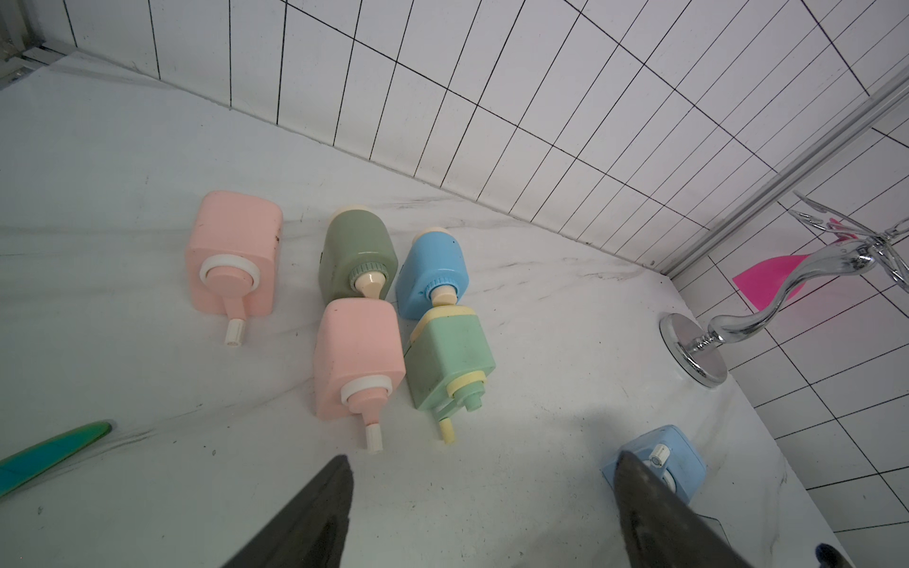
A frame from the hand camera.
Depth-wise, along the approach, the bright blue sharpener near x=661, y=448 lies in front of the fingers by 13.3 centimeters.
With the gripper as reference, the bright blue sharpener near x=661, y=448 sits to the right.
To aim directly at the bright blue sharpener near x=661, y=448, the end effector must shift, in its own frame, down.
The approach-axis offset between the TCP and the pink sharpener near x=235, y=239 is 15.6 centimeters.
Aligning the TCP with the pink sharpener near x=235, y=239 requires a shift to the left.
